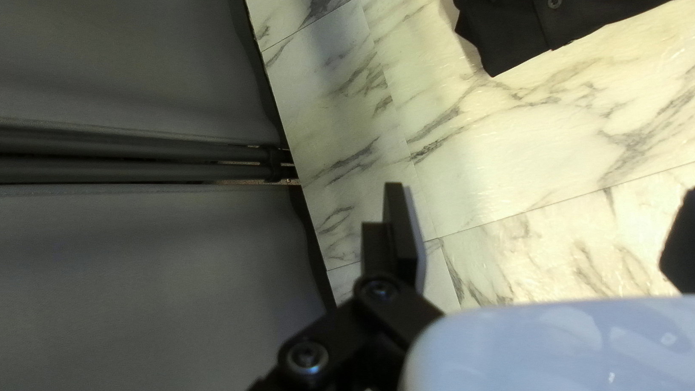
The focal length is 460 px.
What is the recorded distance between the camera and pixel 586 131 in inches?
18.03

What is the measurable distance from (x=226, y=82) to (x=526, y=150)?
36.7cm

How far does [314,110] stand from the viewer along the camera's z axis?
23.44 inches

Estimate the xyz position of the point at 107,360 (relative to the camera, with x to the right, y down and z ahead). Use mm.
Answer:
(-182, 125, 346)

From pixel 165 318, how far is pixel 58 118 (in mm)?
188

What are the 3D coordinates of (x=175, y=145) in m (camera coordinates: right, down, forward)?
(-0.175, -0.051, 0.468)

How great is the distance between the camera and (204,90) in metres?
0.542

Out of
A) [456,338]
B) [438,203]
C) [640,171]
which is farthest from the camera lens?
[438,203]

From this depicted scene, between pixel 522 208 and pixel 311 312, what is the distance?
283 millimetres

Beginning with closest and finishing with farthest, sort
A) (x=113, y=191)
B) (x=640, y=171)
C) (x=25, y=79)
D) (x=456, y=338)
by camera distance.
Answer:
(x=456, y=338)
(x=25, y=79)
(x=113, y=191)
(x=640, y=171)

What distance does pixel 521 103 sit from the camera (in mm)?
484

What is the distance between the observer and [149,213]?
427 millimetres

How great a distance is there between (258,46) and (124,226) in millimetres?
337

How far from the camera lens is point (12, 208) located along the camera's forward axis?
328mm

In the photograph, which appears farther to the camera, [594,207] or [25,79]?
[594,207]

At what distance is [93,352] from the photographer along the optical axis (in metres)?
0.340

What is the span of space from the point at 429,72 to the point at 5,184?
41.4cm

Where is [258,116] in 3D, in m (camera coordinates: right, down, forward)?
(-0.118, -0.105, 0.613)

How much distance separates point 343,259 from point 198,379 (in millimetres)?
232

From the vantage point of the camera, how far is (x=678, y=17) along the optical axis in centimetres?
42.3

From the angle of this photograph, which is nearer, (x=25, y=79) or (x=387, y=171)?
(x=25, y=79)

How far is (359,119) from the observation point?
56.7cm

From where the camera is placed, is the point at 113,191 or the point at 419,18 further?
the point at 419,18
